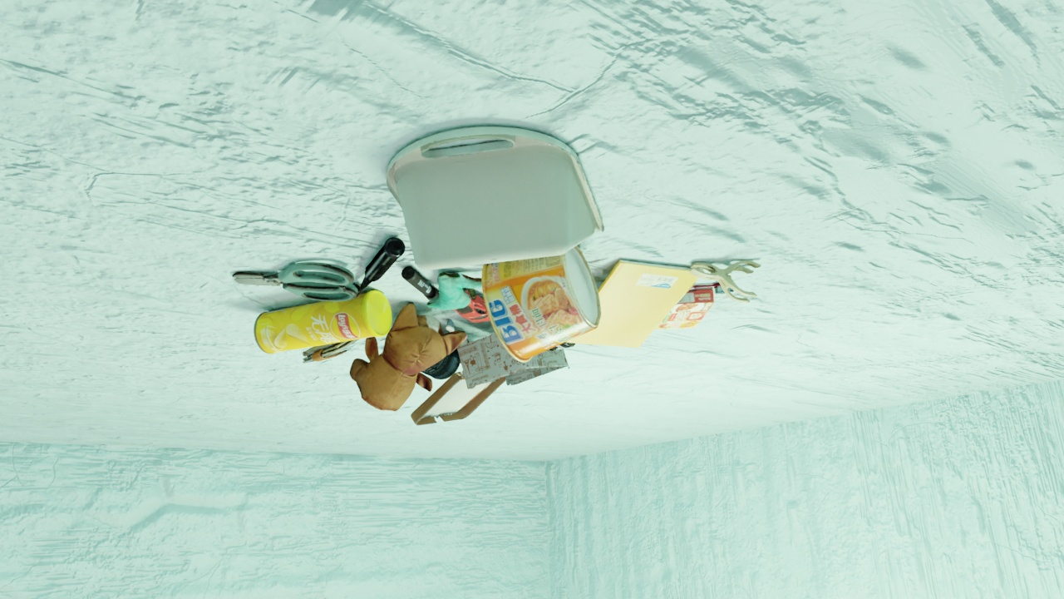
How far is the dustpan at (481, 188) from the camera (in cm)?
84.4
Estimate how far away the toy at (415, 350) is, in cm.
127.7
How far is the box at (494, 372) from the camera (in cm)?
137.3
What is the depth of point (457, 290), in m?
1.095
